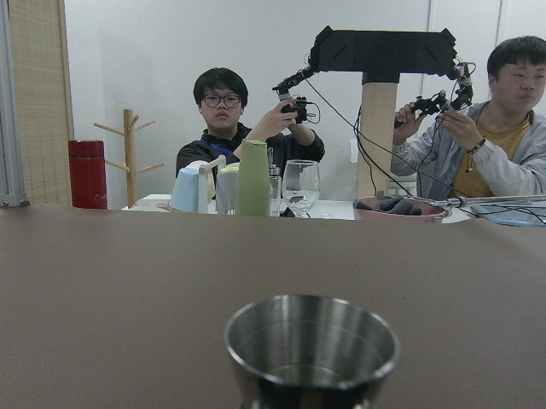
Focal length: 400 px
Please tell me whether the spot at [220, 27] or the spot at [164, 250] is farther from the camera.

The spot at [220, 27]

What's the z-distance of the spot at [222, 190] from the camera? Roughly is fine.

Around 33 inches

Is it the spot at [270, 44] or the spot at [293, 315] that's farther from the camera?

The spot at [270, 44]

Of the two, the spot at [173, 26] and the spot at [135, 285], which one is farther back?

The spot at [173, 26]

